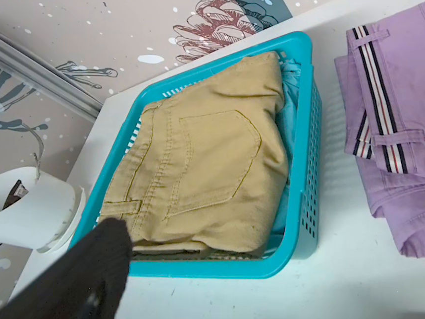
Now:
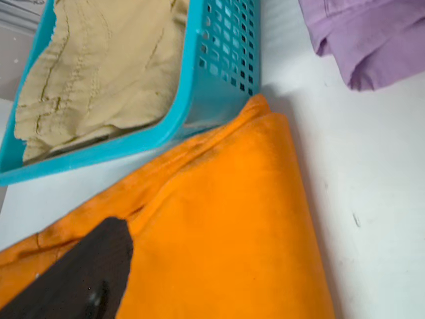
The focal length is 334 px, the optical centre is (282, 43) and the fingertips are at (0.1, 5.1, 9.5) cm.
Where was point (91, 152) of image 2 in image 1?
[191, 266]
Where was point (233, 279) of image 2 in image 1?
out of view
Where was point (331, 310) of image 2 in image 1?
out of view
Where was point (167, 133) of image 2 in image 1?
[273, 270]
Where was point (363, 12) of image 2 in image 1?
[412, 192]
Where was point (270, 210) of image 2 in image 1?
out of view
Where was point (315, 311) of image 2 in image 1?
out of view
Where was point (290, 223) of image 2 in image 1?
out of view
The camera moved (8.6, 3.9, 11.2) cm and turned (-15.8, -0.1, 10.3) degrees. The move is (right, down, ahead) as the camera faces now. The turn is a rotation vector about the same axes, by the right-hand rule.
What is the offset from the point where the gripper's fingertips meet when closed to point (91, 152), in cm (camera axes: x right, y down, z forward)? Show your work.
In image 1: (191, 266)
Lens distortion: small
With the camera's turn undone = (191, 266) rotated by (15.8, 0.1, -10.3) degrees = (232, 162)
Disparity in x = 232 - 91 = 141 px
Pixels from centre = 232 - 282 = -50 px
Depth = (focal length * move right - pixels from centre * move ahead) / disparity = (334 * 8.6 - (-50) * 11.2) / 141 = (2872.4 - (-560)) / 141 = 3432.4 / 141 = 24.3 cm
Right of the camera: about -13.9 cm
Down from the camera: about 7.4 cm
From the fingertips = (right, down, depth) - fingertips = (-13.9, 7.4, 24.3) - (0.1, 5.1, 9.5) = (-14.0, 2.3, 14.8) cm
Is that point where the fingertips would close? no
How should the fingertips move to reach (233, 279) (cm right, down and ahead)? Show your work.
In image 1: out of view, so can't triangulate
Depth: about 22.6 cm
Right of the camera: about -3.3 cm
Down from the camera: about 15.0 cm
From the fingertips = (right, down, depth) - fingertips = (-3.3, 15.0, 22.6) - (0.1, 5.1, 9.5) = (-3.4, 9.9, 13.1) cm
Is that point where the fingertips would close? no
